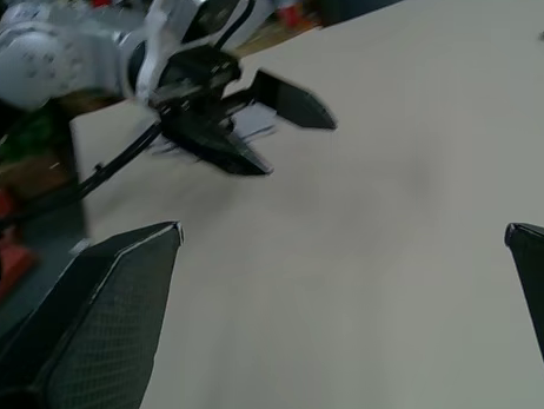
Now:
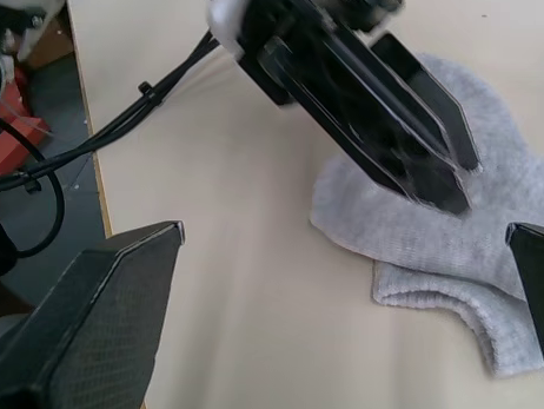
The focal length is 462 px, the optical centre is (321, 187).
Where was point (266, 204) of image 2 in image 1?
[253, 347]
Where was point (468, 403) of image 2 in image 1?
out of view
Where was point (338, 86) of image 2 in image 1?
moved
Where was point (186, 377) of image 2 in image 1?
out of view
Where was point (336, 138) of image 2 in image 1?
moved
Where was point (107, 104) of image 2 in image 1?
hidden
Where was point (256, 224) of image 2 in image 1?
[244, 365]
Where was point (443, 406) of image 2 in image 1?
out of view
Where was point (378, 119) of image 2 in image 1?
moved
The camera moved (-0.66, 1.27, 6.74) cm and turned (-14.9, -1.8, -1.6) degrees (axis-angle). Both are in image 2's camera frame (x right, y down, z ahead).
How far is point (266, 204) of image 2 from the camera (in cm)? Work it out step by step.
In image 1: (253, 347)
Lens distortion: small
Corrected for the turn = (253, 347) rotated by (14.9, 1.8, 1.6) degrees = (268, 219)
Shift in y = 219 - 204 = 15 px
Pixels from centre = 219 - 187 = 32 px
Depth = (focal length * move down - pixels from centre * move ahead) / shift = (462 * 1.27 - 32 * 6.74) / 15 = (586.74 - 215.68) / 15 = 371.06 / 15 = 24.7 cm
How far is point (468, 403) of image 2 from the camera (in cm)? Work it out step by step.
In image 1: out of view, so can't triangulate
Estimated depth ≈ 16.3 cm
